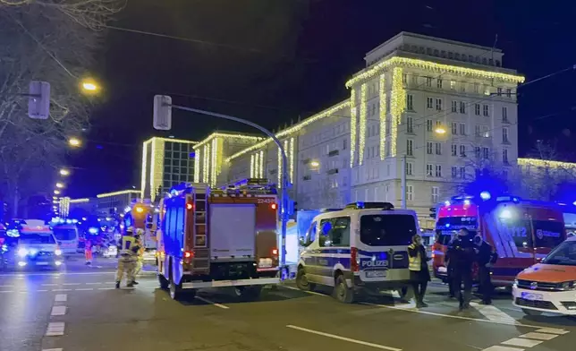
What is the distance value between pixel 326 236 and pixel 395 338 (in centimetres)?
565

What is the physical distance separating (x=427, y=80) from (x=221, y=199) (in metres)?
55.0

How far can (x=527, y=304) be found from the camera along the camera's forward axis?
11.0m

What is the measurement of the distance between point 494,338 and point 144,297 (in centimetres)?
928

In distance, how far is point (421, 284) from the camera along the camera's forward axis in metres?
13.2

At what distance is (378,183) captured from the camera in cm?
6525

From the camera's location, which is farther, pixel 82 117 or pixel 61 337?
pixel 82 117

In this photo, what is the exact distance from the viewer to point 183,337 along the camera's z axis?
30.9 ft

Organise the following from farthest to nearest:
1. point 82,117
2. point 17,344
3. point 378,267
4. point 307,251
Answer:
1. point 82,117
2. point 307,251
3. point 378,267
4. point 17,344

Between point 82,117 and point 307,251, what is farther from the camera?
point 82,117

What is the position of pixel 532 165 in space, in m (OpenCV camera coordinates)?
(31.17, -1.31, 71.31)

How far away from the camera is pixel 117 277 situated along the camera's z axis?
1750cm

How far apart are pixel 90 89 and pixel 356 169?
173 feet

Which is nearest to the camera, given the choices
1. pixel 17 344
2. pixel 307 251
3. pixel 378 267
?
pixel 17 344

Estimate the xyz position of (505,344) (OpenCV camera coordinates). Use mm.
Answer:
(3399, 2632, 8734)

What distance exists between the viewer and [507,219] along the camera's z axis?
50.2ft

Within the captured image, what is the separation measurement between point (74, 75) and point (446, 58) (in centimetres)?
5421

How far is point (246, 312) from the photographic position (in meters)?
12.1

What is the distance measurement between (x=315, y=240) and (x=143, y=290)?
5.52 m

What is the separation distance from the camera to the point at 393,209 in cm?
1364

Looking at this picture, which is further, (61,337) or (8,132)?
(8,132)

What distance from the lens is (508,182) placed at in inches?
2464

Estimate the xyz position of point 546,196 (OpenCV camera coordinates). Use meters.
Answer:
(25.42, 2.07, 55.12)
